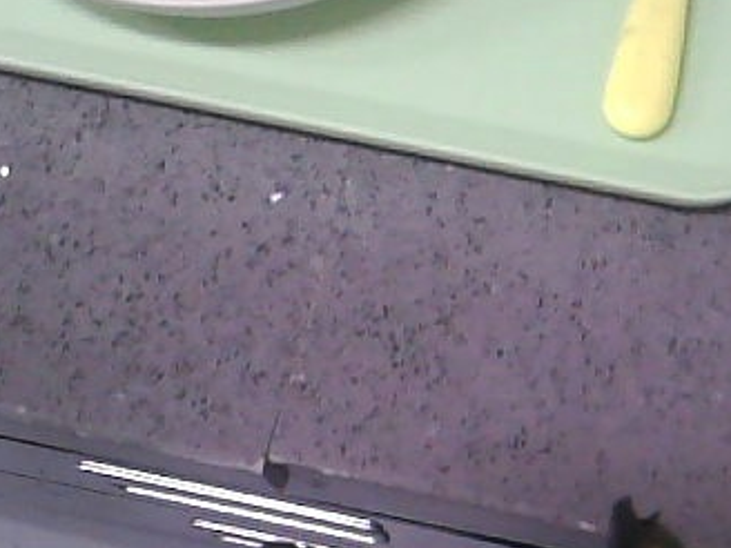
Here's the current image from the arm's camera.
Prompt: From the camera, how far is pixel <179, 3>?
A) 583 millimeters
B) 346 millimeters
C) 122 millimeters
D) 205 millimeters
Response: B) 346 millimeters

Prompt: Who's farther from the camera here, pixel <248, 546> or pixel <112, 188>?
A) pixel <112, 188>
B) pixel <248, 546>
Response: B) pixel <248, 546>

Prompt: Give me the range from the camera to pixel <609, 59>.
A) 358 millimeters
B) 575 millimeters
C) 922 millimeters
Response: A) 358 millimeters

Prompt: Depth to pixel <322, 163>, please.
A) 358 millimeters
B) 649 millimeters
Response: A) 358 millimeters

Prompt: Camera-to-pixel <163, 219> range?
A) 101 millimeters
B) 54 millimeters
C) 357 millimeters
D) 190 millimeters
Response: C) 357 millimeters

